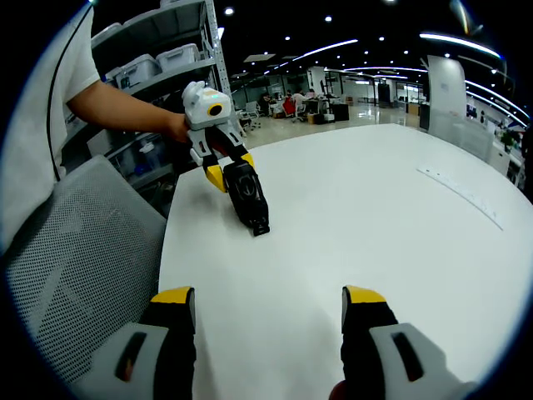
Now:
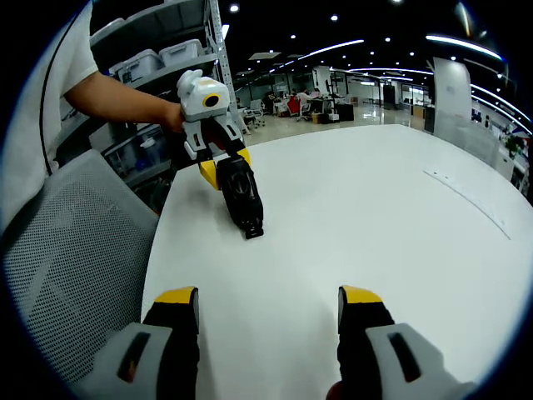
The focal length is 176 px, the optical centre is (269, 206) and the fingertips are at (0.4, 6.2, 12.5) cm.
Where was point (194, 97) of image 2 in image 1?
[199, 106]
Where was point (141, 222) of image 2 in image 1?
[149, 225]
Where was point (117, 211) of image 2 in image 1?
[126, 214]
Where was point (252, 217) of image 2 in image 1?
[259, 217]
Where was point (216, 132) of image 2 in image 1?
[219, 138]
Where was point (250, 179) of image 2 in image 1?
[255, 182]
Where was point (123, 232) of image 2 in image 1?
[132, 235]
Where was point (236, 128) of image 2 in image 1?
[238, 135]
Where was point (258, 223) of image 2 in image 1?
[265, 221]
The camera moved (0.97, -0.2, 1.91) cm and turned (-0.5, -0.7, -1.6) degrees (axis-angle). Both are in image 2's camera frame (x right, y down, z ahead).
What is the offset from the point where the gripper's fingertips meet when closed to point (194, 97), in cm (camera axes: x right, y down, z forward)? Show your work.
Same point in image 1: (199, 106)
Lens distortion: too large to triangulate
Depth by eye ≈ 20.6 cm
Right of the camera ≈ -11.1 cm
Down from the camera ≈ -16.1 cm
From the fingertips = (right, down, depth) - fingertips = (-11.1, -16.1, 20.6) - (0.4, 6.2, 12.5) = (-11.5, -22.3, 8.1) cm
Would the fingertips close on that exact spot? no
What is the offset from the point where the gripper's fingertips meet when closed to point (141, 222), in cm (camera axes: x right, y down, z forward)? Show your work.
Same point in image 1: (149, 225)
Lens distortion: too large to triangulate
Depth by eye ≈ 25.3 cm
Right of the camera ≈ -22.9 cm
Down from the camera ≈ 3.0 cm
From the fingertips = (right, down, depth) - fingertips = (-22.9, 3.0, 25.3) - (0.4, 6.2, 12.5) = (-23.3, -3.2, 12.8) cm
Would the fingertips close on that exact spot? no
